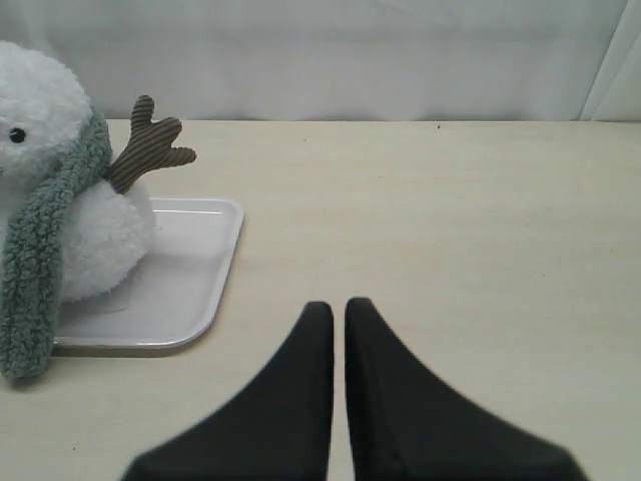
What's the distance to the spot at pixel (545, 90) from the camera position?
The spot at pixel (545, 90) has a depth from the camera of 27.4 in.
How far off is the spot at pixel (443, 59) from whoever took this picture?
The spot at pixel (443, 59) lies at roughly 26.3 in from the camera.
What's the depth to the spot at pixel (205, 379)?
Looking through the camera, the spot at pixel (205, 379) is about 12.9 in away.
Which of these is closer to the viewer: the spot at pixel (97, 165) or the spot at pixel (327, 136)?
For the spot at pixel (97, 165) versus the spot at pixel (327, 136), closer to the camera is the spot at pixel (97, 165).
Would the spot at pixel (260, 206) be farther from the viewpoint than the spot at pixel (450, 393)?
Yes
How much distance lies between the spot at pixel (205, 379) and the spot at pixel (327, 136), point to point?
From the spot at pixel (205, 379) to the spot at pixel (327, 136) it is 15.9 in.
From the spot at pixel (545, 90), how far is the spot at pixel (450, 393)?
A straight line from the spot at pixel (545, 90) to the spot at pixel (450, 393) would be 28.2 in long.
